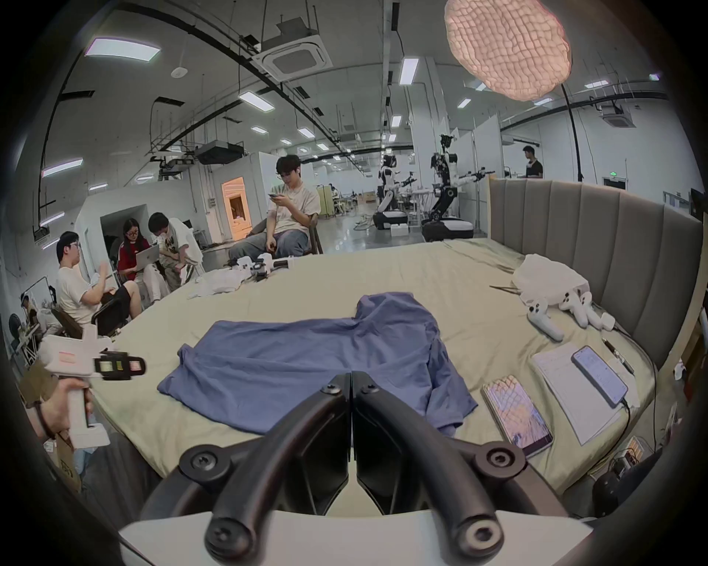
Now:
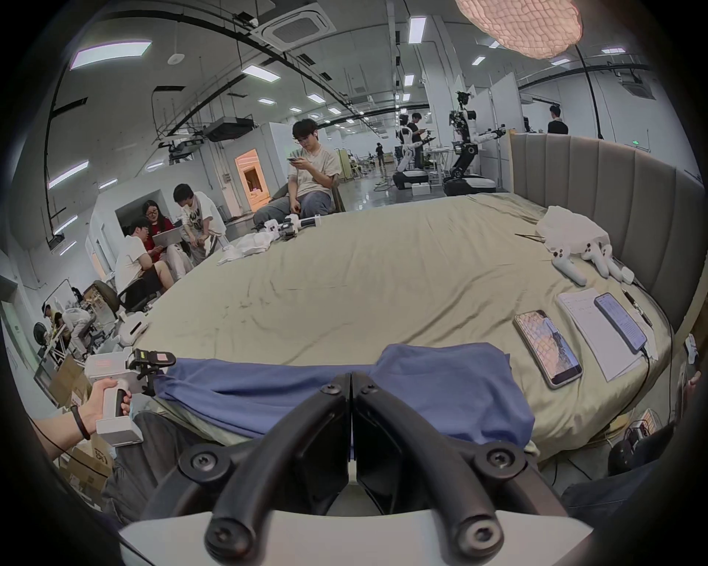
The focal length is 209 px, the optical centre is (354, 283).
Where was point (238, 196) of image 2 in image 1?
[220, 223]
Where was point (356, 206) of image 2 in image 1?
[336, 244]
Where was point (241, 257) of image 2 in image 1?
[211, 294]
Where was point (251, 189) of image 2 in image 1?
[235, 217]
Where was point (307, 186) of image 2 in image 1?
[285, 223]
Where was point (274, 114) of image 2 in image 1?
[264, 144]
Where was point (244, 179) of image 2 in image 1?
[229, 206]
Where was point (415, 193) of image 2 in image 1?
[394, 234]
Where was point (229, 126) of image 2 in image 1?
[220, 150]
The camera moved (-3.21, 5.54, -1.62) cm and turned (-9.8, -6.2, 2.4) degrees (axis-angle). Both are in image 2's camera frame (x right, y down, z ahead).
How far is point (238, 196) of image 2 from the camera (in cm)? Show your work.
Same point in image 1: (220, 223)
Lens distortion: too large to triangulate
Depth by eye ≈ 679.5 cm
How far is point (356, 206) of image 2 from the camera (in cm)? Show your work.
Same point in image 1: (336, 244)
Lens distortion: small
Without the rotation = (336, 244) rotated by (9.8, 6.2, -2.4) degrees = (356, 206)
Parallax in x = 356 − 356 = 0 px, too small to triangulate
Depth by eye ≈ 364.2 cm
